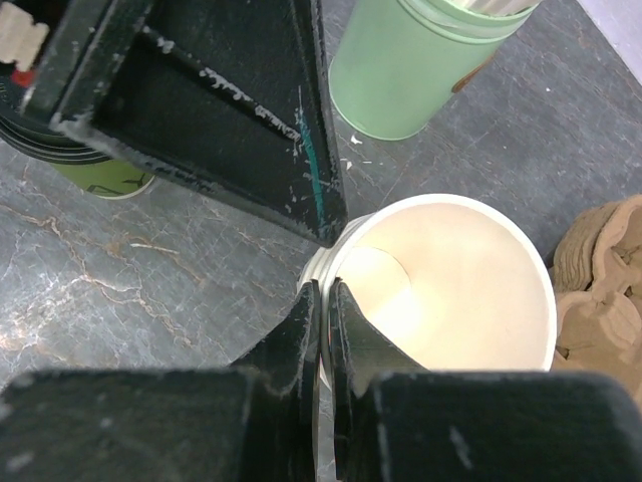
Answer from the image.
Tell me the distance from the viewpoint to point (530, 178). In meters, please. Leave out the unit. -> 0.422
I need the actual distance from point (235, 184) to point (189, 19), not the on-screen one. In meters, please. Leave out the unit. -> 0.038
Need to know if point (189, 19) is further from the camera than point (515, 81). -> Nope
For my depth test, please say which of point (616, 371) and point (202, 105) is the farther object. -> point (616, 371)
